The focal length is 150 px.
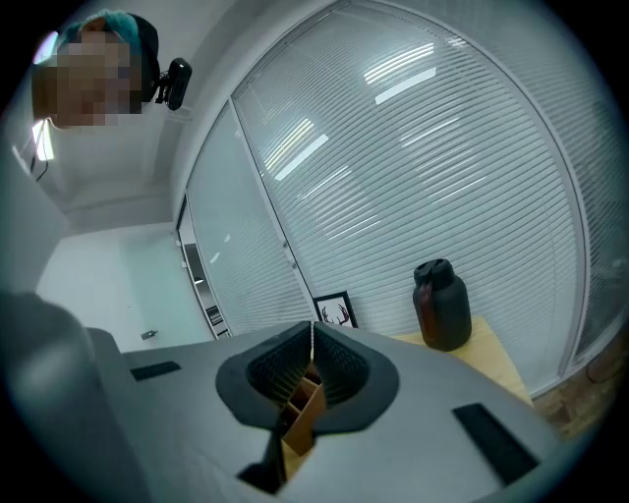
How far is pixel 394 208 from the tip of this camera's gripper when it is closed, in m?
0.434

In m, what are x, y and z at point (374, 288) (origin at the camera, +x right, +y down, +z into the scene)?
(0.206, 0.133, 0.484)

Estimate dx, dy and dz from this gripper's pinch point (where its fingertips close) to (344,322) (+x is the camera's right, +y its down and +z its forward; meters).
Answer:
(0.113, 0.212, 0.395)

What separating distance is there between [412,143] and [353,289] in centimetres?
52.3

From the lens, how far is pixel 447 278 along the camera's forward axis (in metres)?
0.260

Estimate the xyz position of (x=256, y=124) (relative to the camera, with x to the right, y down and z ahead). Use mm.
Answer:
(-321, -683, 632)

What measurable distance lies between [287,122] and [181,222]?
7.264 ft

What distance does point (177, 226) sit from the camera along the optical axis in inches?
70.58

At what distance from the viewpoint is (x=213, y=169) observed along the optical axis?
0.911 metres

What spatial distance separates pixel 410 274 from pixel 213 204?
125.2 cm

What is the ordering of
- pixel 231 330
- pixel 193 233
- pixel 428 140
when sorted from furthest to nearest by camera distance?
pixel 193 233 → pixel 231 330 → pixel 428 140

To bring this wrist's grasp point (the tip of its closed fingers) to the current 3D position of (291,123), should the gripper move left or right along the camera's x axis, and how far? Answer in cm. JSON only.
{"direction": "left", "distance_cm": 9.7}

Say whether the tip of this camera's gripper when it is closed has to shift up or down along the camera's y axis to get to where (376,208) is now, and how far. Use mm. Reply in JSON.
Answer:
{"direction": "up", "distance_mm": 183}

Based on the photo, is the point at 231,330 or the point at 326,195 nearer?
the point at 326,195

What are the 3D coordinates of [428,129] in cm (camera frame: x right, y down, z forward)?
(34.0, -36.4, 30.7)

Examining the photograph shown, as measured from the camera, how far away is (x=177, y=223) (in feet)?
5.719

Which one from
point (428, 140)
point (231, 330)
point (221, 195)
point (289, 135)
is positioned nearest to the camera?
point (428, 140)

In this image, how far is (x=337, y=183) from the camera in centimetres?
48.9

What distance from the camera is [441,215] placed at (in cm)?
34.6

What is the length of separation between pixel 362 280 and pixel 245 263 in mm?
674

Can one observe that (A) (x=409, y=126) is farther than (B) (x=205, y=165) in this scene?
No

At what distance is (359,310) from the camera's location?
1.725 feet

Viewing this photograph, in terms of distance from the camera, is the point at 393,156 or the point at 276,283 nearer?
the point at 393,156

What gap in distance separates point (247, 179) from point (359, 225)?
0.642 metres

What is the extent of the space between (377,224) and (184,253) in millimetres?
2560

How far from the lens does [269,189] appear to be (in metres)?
0.647

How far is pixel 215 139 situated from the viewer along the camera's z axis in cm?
86.6
